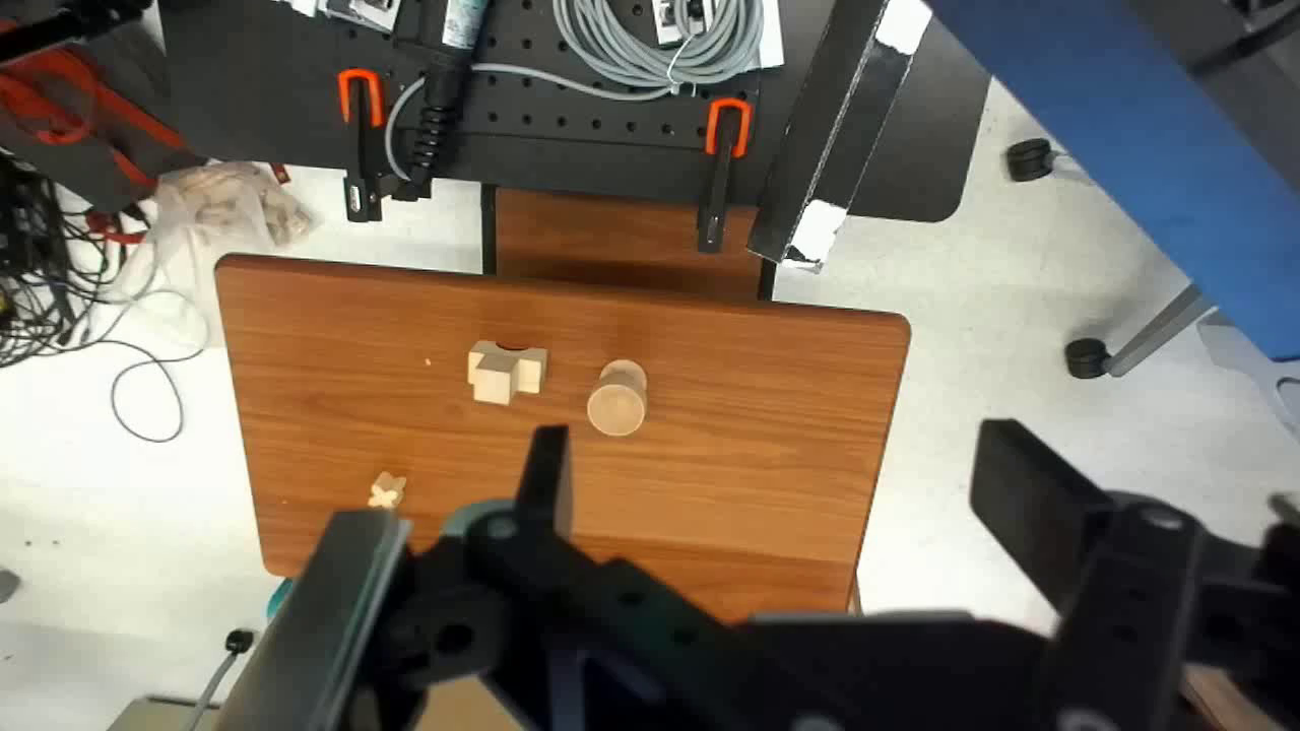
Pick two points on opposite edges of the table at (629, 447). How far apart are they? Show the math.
Physical size ≈ 59.2 cm
Edge pixels: (238, 410), (879, 472)
Size in the image = √((879 - 238)² + (472 - 410)²) = 644 px
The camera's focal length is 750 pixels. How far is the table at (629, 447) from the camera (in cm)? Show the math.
Depth = focal length × physical size / size in the image = 750 × 59.2 / 644 = 68.9 cm
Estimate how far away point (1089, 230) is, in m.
1.288
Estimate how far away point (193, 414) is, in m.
1.663
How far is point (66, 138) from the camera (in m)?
1.214
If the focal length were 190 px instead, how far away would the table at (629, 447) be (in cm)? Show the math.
Depth = focal length × physical size / size in the image = 190 × 59.2 / 644 = 17.5 cm
